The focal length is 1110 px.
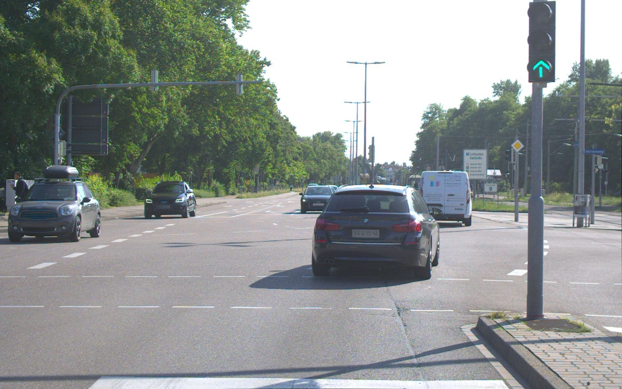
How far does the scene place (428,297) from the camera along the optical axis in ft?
48.2

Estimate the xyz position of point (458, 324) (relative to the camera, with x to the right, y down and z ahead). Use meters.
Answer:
(1.60, 1.42, 11.91)

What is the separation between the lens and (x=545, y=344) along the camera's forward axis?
31.5ft

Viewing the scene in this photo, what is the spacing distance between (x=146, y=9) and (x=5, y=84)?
1210cm

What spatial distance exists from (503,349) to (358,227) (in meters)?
6.34

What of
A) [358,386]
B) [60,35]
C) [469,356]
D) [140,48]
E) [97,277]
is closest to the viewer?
[358,386]

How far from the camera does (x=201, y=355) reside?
9.53m

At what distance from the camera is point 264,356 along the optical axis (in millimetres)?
9592

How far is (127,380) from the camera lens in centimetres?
838

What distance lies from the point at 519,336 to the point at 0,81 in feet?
120

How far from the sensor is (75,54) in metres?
54.3

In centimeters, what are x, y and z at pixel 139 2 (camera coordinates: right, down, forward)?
(-835, -916, 5452)

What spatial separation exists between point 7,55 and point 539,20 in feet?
118

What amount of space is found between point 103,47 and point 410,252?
3695cm

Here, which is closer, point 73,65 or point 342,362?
point 342,362

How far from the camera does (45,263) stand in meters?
20.1

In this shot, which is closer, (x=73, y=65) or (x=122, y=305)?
(x=122, y=305)

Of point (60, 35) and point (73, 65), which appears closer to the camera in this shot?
point (60, 35)

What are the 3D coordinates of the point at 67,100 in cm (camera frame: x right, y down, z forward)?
(-994, -369, 4569)

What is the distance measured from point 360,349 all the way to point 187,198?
130ft

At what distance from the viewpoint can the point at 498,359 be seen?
9.52 m

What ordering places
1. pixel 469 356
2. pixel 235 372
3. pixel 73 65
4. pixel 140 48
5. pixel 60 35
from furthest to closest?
1. pixel 140 48
2. pixel 73 65
3. pixel 60 35
4. pixel 469 356
5. pixel 235 372

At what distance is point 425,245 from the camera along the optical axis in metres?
16.3
